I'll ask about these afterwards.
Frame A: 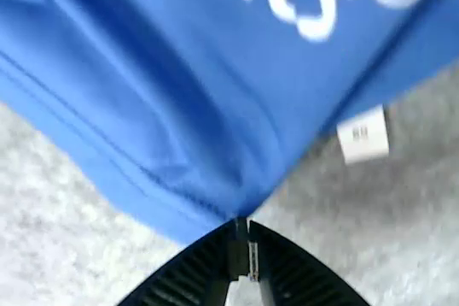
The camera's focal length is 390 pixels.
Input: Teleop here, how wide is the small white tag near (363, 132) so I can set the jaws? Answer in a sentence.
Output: Edge to edge, the small white tag near (363, 132) spans 1.7 cm.
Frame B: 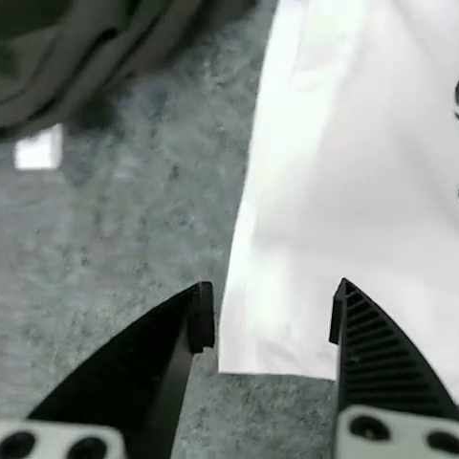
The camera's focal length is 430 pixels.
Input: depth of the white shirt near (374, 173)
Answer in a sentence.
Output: The z-distance from the camera to the white shirt near (374, 173) is 15.2 cm.
